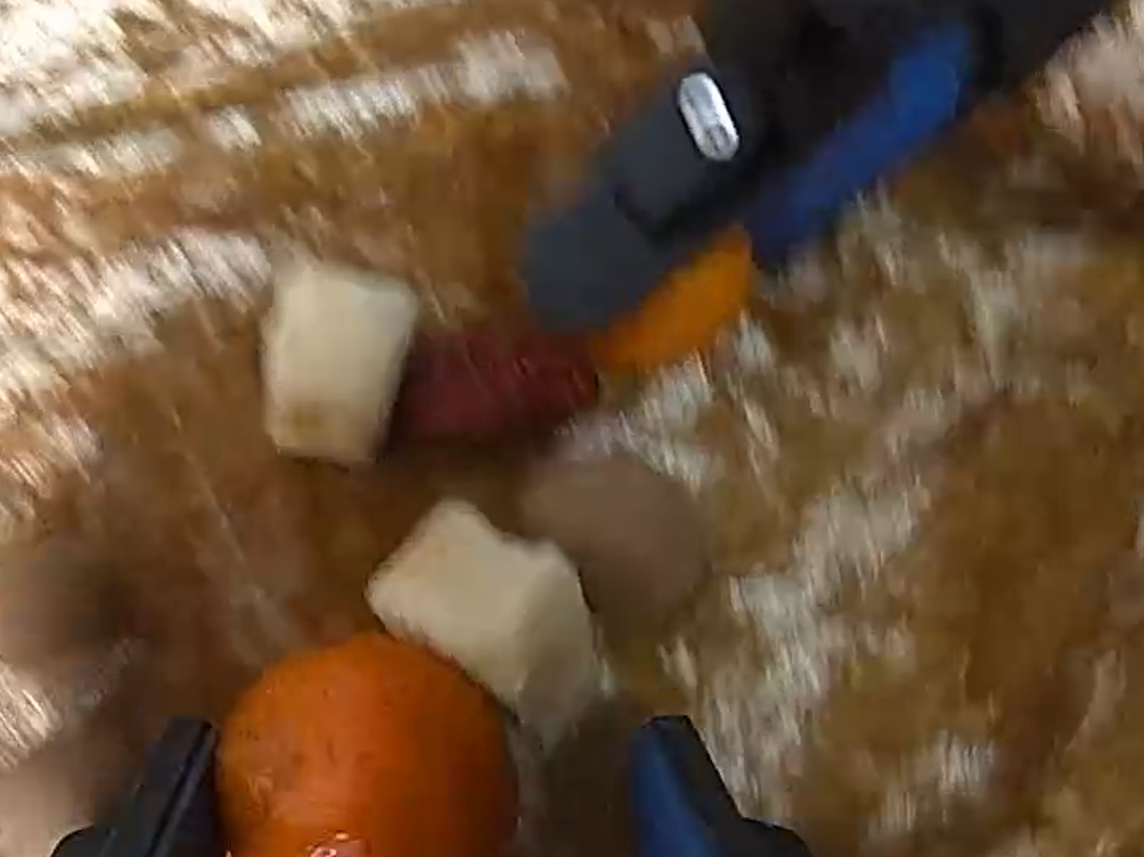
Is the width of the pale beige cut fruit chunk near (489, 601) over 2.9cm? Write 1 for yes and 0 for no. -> 0
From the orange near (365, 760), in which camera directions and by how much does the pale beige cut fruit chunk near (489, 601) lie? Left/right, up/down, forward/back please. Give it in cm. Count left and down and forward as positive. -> -1.4, -1.6, 1.3
